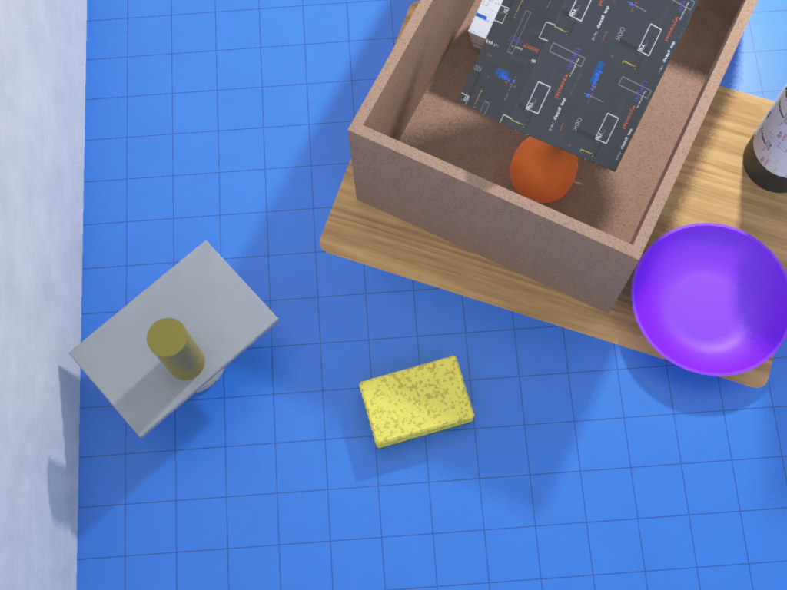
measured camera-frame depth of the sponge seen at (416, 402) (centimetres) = 112
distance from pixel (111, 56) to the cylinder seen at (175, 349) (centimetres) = 45
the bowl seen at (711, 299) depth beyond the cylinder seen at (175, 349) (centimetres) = 18
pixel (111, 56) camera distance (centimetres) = 128
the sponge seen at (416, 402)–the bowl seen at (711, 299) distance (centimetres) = 33
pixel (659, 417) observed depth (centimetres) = 114
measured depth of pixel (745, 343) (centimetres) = 115
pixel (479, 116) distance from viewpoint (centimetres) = 125
